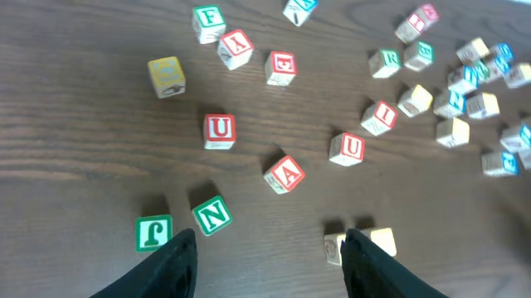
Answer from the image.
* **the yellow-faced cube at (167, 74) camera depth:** 28.2 centimetres.
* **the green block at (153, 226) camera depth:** 24.0 centimetres.
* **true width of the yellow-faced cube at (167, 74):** 3.2 centimetres.
